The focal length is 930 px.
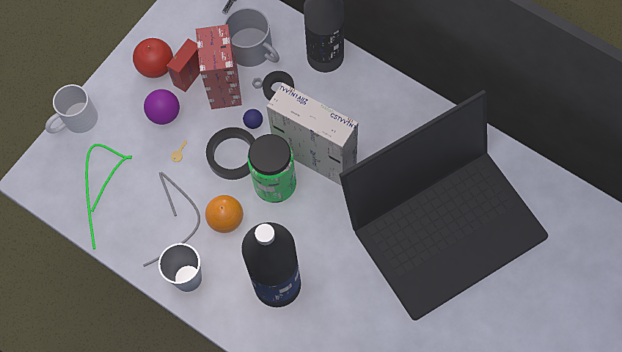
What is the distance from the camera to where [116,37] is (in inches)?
118.21

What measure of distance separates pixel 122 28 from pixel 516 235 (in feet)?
5.645

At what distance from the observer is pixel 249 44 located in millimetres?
1918

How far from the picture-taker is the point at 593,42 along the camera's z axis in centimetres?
159.6

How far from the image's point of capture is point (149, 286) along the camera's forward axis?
1741mm

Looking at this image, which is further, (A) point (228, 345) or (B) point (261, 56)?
(B) point (261, 56)

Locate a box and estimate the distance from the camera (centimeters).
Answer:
(314,132), 163.6 centimeters

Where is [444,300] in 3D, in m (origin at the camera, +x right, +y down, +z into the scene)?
(0.244, 0.228, 1.701)

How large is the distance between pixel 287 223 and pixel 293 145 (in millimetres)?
150

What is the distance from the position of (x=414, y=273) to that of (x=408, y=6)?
0.539 meters

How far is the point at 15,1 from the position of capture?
3.063 metres

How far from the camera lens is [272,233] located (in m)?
1.444

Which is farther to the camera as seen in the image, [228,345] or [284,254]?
[228,345]

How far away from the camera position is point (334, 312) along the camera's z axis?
5.616 feet

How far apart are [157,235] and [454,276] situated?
56.7 cm

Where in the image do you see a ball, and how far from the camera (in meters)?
(252, 119), 1.819 meters

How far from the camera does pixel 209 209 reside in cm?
173.0

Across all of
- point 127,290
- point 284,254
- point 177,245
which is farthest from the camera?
point 127,290

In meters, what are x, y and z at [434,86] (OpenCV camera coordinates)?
(0.276, -0.199, 2.077)
